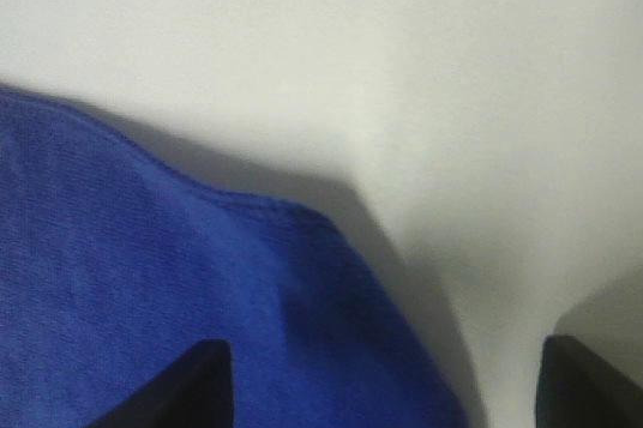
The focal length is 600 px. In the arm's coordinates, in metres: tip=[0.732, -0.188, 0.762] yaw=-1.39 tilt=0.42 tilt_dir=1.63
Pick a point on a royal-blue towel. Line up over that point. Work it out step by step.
Royal-blue towel: pixel (132, 261)
Spot straight below the gripper: (409, 349)
Gap right in the image ≈ -0.079 m
Gap up in the image ≈ 0.007 m
Image right, in the arm's axes = (cos(yaw), sin(yaw)) = (cos(-1.39), sin(-1.39)) = (0.180, -0.984)
Image up, in the arm's axes = (-sin(yaw), cos(yaw)) = (0.984, 0.180)
Move = gap right × image right + gap up × image up = -0.079 × (0.180, -0.984) + 0.007 × (0.984, 0.180) = (-0.007, 0.079) m
Target = tip + move = (0.732, -0.188) + (-0.007, 0.079) = (0.725, -0.109) m
Distance to move = √((-0.007)² + 0.079²) = 0.079 m
Lined up already (within 0.02 m)? 0.079 ≥ 0.02, so no
